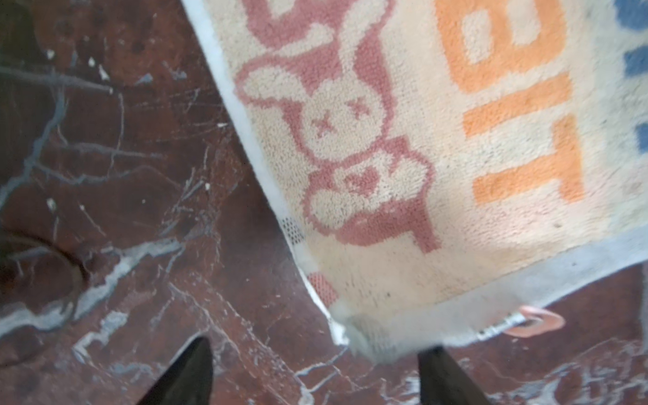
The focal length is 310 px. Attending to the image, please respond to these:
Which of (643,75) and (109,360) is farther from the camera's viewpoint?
(109,360)

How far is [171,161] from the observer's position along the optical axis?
129 millimetres

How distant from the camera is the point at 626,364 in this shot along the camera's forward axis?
16.7 cm

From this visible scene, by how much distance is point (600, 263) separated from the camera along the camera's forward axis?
0.469 ft

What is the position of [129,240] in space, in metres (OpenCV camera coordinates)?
(-0.087, 0.015, 0.139)

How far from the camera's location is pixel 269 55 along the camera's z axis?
0.365 feet

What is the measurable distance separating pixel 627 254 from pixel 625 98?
0.064m

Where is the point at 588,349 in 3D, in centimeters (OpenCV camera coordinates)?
(13.1, 6.7, 16.4)

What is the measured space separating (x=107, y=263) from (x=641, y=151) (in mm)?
231

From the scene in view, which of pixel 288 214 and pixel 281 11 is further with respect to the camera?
pixel 288 214

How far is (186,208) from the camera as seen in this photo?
5.32 inches

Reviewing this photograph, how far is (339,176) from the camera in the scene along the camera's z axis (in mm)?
127

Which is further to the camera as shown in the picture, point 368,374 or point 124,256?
point 368,374

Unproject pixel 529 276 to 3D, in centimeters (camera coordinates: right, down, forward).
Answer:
(9.0, 3.0, 14.3)

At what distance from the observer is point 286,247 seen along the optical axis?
142 mm

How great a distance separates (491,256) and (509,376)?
6.9 cm

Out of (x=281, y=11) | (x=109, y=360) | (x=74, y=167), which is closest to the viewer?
(x=281, y=11)

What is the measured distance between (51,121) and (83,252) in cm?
5.5

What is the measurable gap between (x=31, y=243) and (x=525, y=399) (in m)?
0.249

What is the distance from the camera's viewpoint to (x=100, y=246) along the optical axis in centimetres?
13.9

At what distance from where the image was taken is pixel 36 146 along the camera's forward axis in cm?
12.5

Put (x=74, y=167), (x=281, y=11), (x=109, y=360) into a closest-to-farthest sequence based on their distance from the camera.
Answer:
(x=281, y=11), (x=74, y=167), (x=109, y=360)

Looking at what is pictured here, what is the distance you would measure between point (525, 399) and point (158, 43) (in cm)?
23.4
